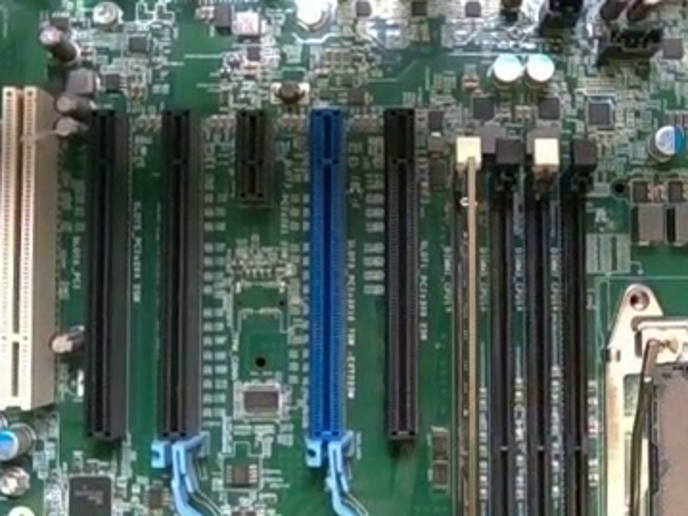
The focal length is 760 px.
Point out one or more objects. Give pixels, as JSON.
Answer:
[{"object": "ram", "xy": [472, 355]}]

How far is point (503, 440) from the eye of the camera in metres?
0.209

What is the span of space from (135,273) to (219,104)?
0.054 m

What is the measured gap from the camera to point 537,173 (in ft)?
0.649

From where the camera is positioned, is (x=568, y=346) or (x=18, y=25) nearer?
(x=568, y=346)

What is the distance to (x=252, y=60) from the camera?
0.222 meters

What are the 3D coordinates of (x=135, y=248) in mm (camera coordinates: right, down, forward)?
(-59, -3, 221)

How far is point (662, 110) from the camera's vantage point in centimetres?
21.2

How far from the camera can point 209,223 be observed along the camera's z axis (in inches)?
8.67

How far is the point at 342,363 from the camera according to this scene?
0.210 m

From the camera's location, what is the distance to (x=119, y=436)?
213mm

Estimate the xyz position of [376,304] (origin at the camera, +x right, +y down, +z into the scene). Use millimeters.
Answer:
(10, 13, 216)

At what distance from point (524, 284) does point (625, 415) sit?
0.155 ft

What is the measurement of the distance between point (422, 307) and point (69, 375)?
101 millimetres

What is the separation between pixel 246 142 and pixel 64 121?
0.161 ft

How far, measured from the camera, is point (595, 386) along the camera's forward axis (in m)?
0.209
